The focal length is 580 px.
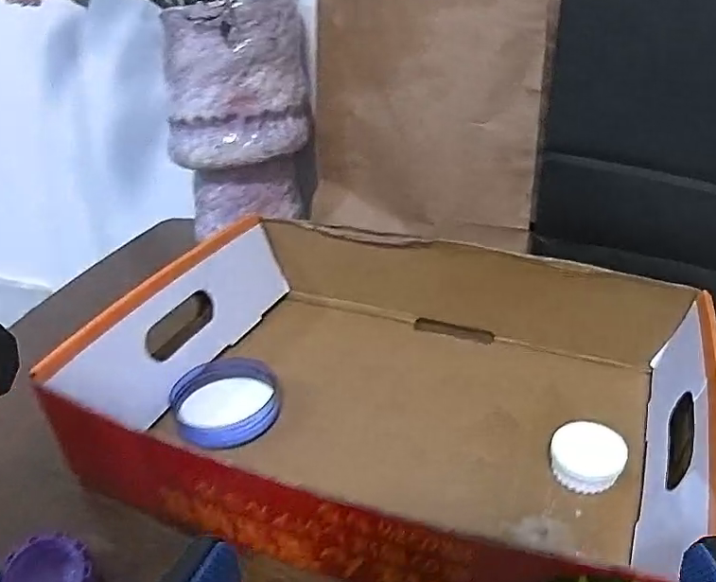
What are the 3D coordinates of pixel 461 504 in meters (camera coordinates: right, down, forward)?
(0.049, 0.104, 0.267)

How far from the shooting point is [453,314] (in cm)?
40.0

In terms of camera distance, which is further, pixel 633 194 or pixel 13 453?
pixel 633 194

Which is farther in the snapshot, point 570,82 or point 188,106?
point 188,106

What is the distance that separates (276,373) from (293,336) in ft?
0.140

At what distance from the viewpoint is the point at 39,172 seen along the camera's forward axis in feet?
2.524

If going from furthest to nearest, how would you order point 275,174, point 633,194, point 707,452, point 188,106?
1. point 275,174
2. point 188,106
3. point 633,194
4. point 707,452

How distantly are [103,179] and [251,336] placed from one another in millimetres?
445

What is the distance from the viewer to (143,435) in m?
0.227

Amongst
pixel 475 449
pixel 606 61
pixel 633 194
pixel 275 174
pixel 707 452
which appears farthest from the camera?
pixel 275 174

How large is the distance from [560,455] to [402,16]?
1.150 feet

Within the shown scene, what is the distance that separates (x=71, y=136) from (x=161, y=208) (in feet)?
0.612

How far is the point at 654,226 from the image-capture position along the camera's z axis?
363 millimetres

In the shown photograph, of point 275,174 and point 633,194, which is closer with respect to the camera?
point 633,194

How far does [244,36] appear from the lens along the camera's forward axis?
0.434 metres

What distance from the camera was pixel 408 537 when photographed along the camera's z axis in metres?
0.185

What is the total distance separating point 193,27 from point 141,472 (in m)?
0.345

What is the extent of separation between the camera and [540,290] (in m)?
0.362

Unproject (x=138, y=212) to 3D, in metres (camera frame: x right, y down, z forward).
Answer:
(-0.286, -0.107, 0.716)

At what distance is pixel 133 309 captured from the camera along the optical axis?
1.089 feet

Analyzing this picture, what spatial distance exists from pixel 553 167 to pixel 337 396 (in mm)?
212

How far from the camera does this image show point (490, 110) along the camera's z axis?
421mm

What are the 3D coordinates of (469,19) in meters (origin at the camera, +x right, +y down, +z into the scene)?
(0.076, -0.210, 0.405)
